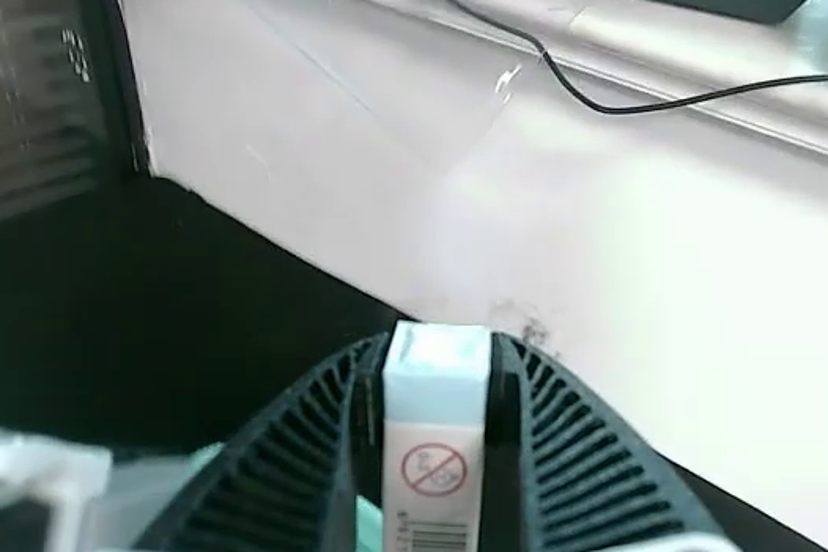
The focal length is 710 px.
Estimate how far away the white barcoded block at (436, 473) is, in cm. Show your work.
Real size ≈ 1.7 cm
Edge pixels: (383, 471), (482, 476)
Size in pixels = √((482 − 383)² + (476 − 471)²) = 99 px
Depth = focal length × real size ÷ size in pixels = 710 × 1.7 ÷ 99 = 12.2 cm
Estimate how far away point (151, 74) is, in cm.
64.2
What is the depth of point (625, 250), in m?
0.409
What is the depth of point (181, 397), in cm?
48.1
